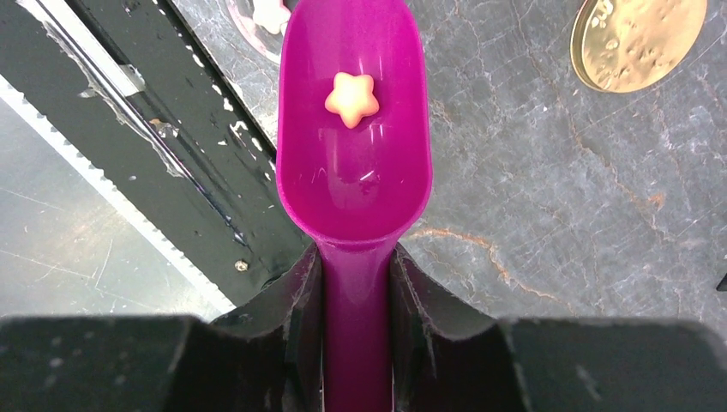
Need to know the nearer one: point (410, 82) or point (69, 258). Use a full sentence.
When point (410, 82) and point (69, 258) are compared by distance to the camera, the closer is point (410, 82).
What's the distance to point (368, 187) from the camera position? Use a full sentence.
In camera coordinates, point (368, 187) has a depth of 15.1 cm.
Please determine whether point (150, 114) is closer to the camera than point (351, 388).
Nope.
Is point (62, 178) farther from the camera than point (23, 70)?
Yep.
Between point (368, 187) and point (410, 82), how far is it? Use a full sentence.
Taking depth into account, point (410, 82) and point (368, 187) are 4.5 cm apart.
